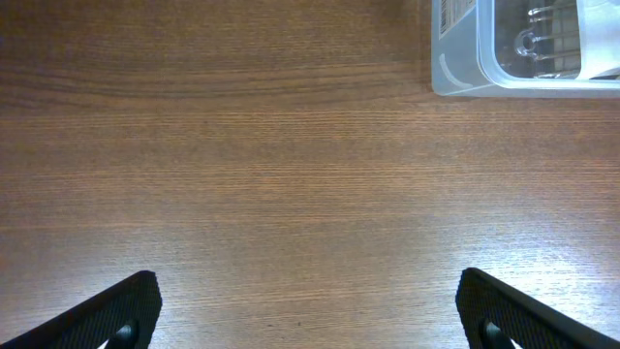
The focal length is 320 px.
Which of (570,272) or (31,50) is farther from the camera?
(570,272)

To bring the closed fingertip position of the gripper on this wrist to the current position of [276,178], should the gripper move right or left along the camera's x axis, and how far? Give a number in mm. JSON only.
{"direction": "left", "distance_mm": 29}

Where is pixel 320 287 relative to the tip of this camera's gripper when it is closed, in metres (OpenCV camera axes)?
(0.009, 0.066, 0.186)

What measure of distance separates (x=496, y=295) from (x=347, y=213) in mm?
200

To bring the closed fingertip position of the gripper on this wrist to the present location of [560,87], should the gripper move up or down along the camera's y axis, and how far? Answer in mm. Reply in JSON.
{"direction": "up", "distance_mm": 86}

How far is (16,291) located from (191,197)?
0.174 m

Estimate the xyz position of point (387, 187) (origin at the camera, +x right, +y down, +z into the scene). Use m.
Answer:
(0.067, 0.011, 0.276)

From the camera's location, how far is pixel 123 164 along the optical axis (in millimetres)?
267

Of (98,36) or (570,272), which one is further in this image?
(570,272)

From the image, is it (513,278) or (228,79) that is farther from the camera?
(513,278)

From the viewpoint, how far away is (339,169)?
274mm

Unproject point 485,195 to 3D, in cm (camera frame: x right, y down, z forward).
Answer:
(15.6, 1.8, 28.0)

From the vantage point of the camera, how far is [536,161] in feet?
0.915

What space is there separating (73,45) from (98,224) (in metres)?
0.152

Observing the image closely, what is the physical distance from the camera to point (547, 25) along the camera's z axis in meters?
0.270

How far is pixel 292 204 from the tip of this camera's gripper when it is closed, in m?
0.180

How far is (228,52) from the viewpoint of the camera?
264 millimetres

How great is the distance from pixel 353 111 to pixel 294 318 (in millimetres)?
191

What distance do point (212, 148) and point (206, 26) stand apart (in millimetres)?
102

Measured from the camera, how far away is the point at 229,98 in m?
0.266

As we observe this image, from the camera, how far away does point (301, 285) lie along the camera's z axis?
0.280m

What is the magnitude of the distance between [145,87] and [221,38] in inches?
2.99

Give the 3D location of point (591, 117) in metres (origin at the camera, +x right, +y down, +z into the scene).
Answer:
(0.250, -0.051, 0.278)

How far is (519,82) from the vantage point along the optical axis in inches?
7.15

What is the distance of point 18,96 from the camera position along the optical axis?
26.0 cm
